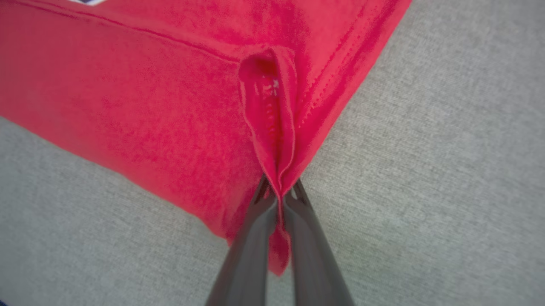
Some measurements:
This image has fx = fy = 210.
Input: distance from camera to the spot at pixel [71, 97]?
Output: 4.3 inches
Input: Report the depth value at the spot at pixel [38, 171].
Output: 4.7 inches
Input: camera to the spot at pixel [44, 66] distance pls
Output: 4.3 inches
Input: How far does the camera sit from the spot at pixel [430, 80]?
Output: 4.0 inches
